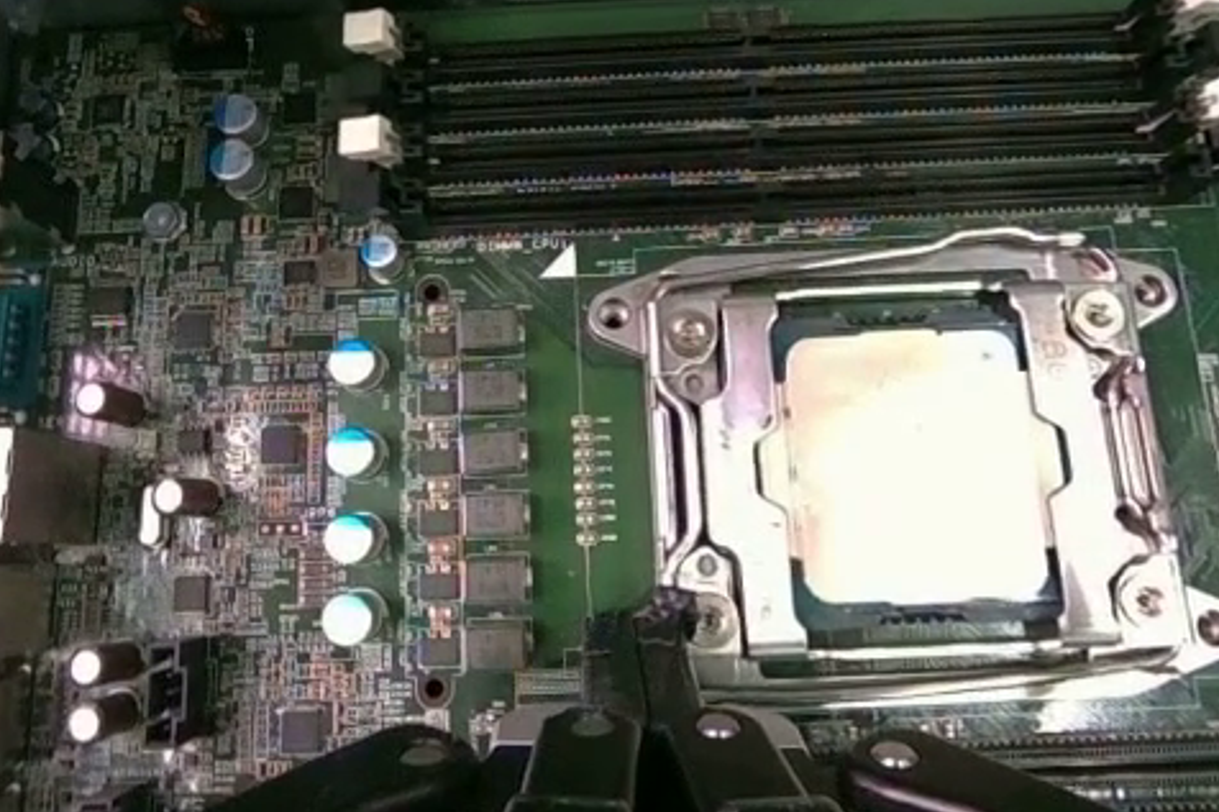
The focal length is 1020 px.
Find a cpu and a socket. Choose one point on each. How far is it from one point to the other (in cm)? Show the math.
Cpu: at (912, 459), depth: about 16.6 cm
Socket: at (718, 480), depth: about 16.8 cm
Difference in the image plane: about 3.2 cm
Depth difference = 16.8 - 16.6 = 0.2 cm
Straight-line distance = sqrt(difference in the image plane^2 + depth difference^2) = sqrt(3.2^2 + 0.2^2) = 3.2 cm
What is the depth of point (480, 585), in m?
0.164
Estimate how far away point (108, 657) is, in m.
0.160
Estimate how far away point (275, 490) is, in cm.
17.6
